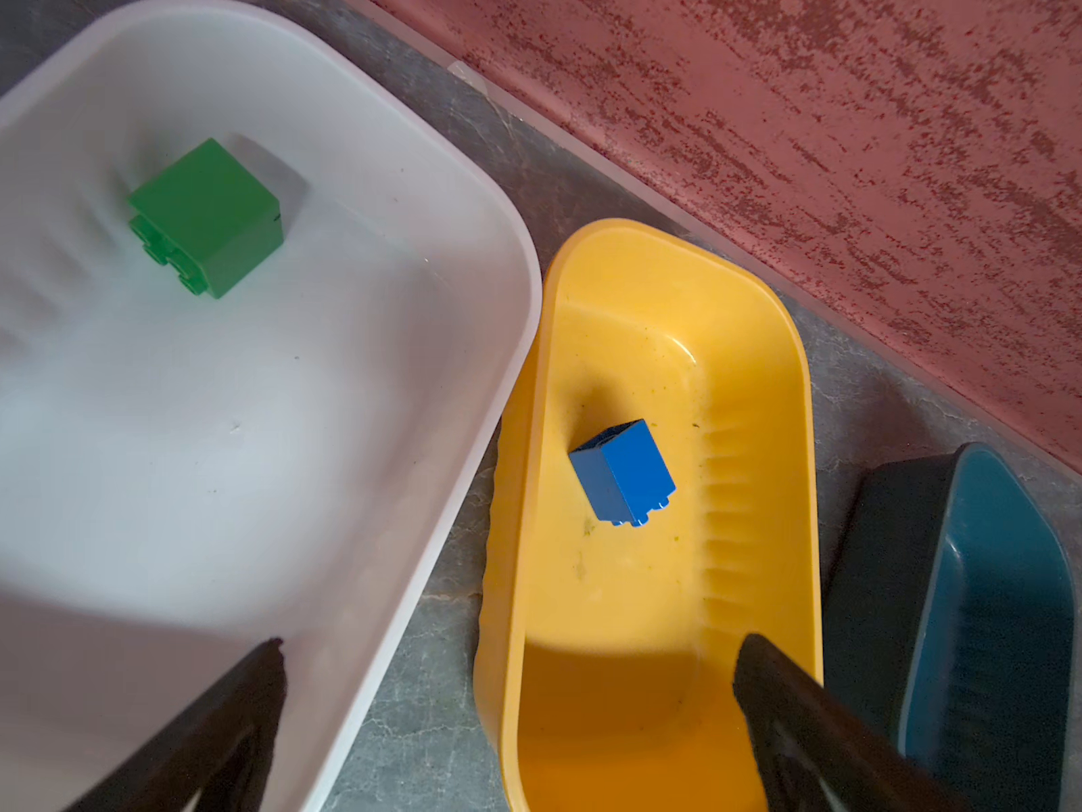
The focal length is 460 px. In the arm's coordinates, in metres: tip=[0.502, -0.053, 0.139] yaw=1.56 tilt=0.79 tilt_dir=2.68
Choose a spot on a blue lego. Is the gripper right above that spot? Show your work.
Blue lego: pixel (626, 480)
Going straight down, the gripper lands at: (395, 586)
Offset right in the picture ≈ 0.103 m
Offset up in the picture ≈ 0.044 m
Picture right, in the arm's axes = (cos(yaw), sin(yaw)) = (cos(1.56), sin(1.56)) = (0.011, 1.000)
Picture up, in the arm's axes = (-sin(yaw), cos(yaw)) = (-1.000, 0.011)
Move = offset right * picture right + offset up * picture up = 0.103 * (0.011, 1.000) + 0.044 * (-1.000, 0.011) = (-0.043, 0.103) m
Target = tip + move = (0.502, -0.053) + (-0.043, 0.103) = (0.459, 0.050) m
Distance to move = sqrt((-0.043)^2 + 0.103^2) = 0.112 m
Lined up (within 0.02 m)? 0.112 >= 0.02, so no
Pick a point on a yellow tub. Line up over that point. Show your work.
Yellow tub: pixel (617, 616)
Going straight down, the gripper lands at: (395, 586)
Offset right in the picture ≈ 0.119 m
Offset up in the picture ≈ -0.022 m
Picture right, in the arm's axes = (cos(yaw), sin(yaw)) = (cos(1.56), sin(1.56)) = (0.011, 1.000)
Picture up, in the arm's axes = (-sin(yaw), cos(yaw)) = (-1.000, 0.011)
Move = offset right * picture right + offset up * picture up = 0.119 * (0.011, 1.000) + (-0.022) * (-1.000, 0.011) = (0.023, 0.119) m
Target = tip + move = (0.502, -0.053) + (0.023, 0.119) = (0.525, 0.066) m
Distance to move = sqrt(0.023^2 + 0.119^2) = 0.121 m
Lined up before the move (within 0.02 m)? 0.121 >= 0.02, so no
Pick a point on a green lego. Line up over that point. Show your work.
Green lego: pixel (207, 224)
Going straight down, the gripper lands at: (395, 586)
Offset right in the picture ≈ -0.081 m
Offset up in the picture ≈ 0.126 m
Picture right, in the arm's axes = (cos(yaw), sin(yaw)) = (cos(1.56), sin(1.56)) = (0.011, 1.000)
Picture up, in the arm's axes = (-sin(yaw), cos(yaw)) = (-1.000, 0.011)
Move = offset right * picture right + offset up * picture up = -0.081 * (0.011, 1.000) + 0.126 * (-1.000, 0.011) = (-0.127, -0.080) m
Target = tip + move = (0.502, -0.053) + (-0.127, -0.080) = (0.375, -0.133) m
Distance to move = sqrt((-0.127)^2 + (-0.080)^2) = 0.150 m
Lined up before the move (within 0.02 m)? 0.150 >= 0.02, so no
